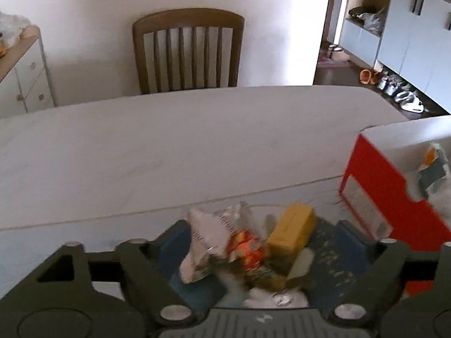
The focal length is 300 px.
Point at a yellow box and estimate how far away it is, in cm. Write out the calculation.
Location: (290, 227)
Opposite edges: (276, 224), (307, 242)
Span in the image = sqrt((307 - 276)**2 + (242 - 224)**2) = 36 px
Physical span ~ 4.1 cm
Depth = focal length * physical span / span in the image = 300 * 4.1 / 36 = 34.2 cm
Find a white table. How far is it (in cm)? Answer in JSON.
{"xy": [147, 144], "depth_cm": 45.0}
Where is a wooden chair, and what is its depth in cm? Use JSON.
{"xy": [189, 48], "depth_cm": 113.9}
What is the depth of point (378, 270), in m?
0.079
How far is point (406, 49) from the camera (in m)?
2.110
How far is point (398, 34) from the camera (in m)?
2.151
